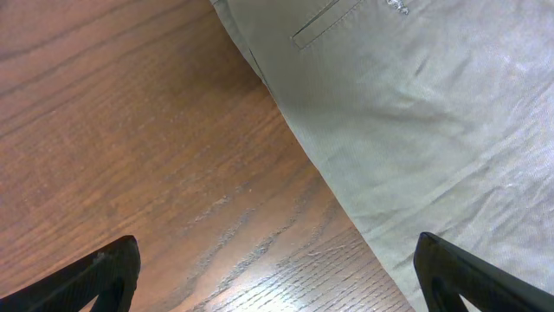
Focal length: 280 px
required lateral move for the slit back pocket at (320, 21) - Right
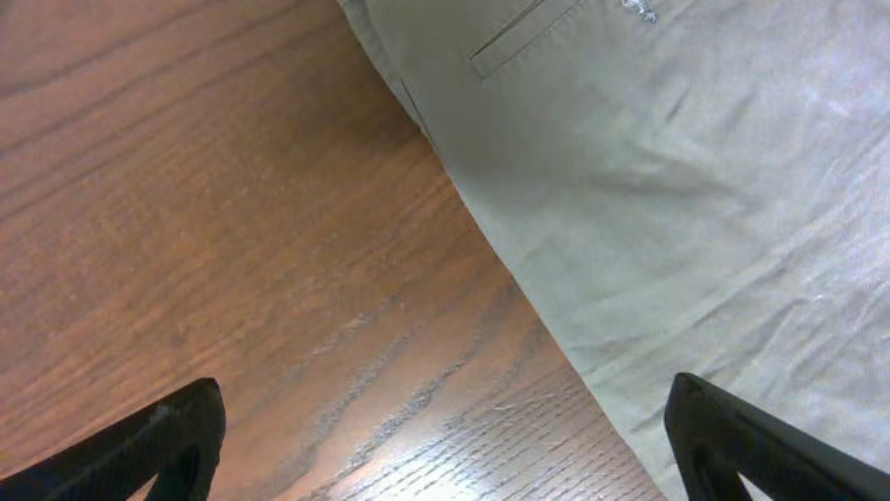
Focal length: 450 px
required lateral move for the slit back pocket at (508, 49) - Right
